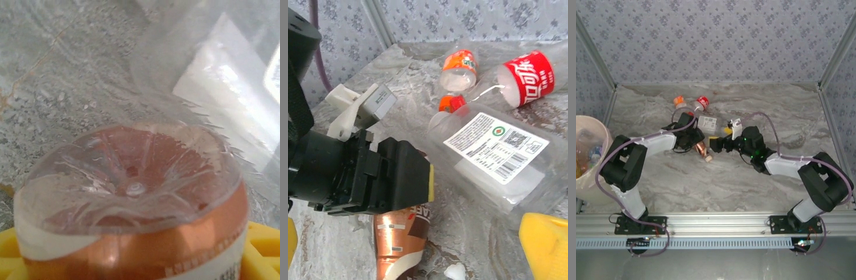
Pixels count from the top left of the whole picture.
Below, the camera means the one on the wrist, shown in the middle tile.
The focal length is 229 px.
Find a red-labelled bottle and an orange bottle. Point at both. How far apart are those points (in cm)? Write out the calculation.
Red-labelled bottle: at (524, 76), depth ≈ 27.9 cm
Orange bottle: at (460, 66), depth ≈ 35.9 cm
Difference in the image plane ≈ 7.1 cm
Depth difference = 35.9 - 27.9 = 8.0 cm
Distance = sqrt(difference in the image plane^2 + depth difference^2) = sqrt(7.1^2 + 8.0^2) = 10.7 cm
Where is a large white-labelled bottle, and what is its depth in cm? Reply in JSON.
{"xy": [504, 158], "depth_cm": 21.2}
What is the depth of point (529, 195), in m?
0.183
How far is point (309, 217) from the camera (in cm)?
32.6
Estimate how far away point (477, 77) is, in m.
0.404
